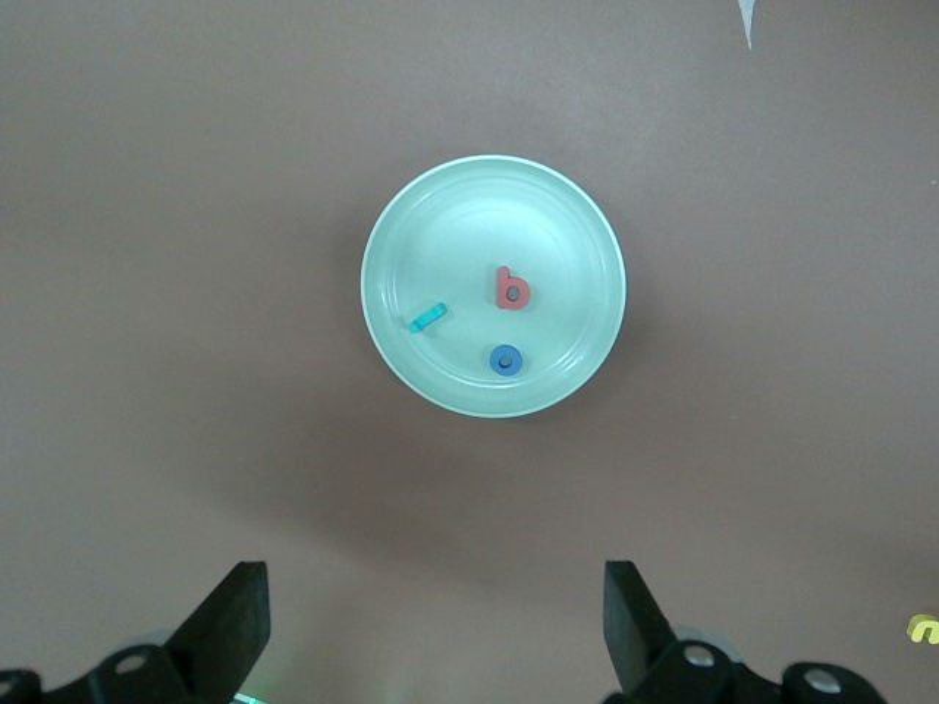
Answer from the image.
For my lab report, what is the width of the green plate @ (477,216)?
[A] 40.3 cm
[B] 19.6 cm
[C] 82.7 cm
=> B
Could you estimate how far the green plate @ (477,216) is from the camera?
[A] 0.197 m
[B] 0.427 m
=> B
